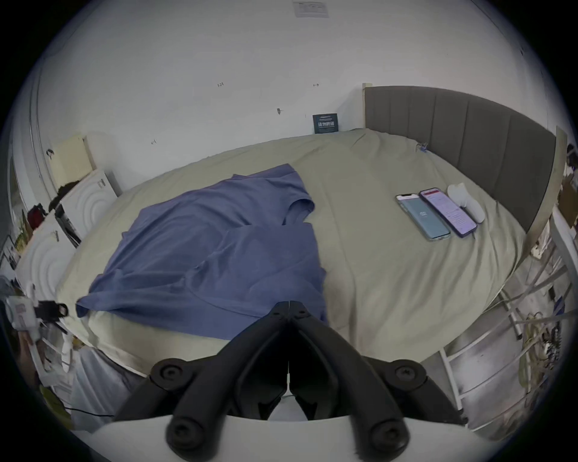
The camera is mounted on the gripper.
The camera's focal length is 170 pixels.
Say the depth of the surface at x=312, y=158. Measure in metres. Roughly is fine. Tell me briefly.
The surface at x=312, y=158 has a depth from the camera of 0.57 metres.
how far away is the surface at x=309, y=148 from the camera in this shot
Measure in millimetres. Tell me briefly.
Looking through the camera, the surface at x=309, y=148 is about 675 millimetres away.
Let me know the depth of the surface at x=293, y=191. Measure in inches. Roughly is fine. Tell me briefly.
Looking through the camera, the surface at x=293, y=191 is about 16 inches away.
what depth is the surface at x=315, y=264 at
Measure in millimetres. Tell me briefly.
The estimated depth of the surface at x=315, y=264 from the camera is 242 millimetres.
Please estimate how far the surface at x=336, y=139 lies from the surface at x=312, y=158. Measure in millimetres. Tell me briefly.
The distance from the surface at x=336, y=139 to the surface at x=312, y=158 is 298 millimetres.
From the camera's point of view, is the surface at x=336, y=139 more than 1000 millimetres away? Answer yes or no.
no
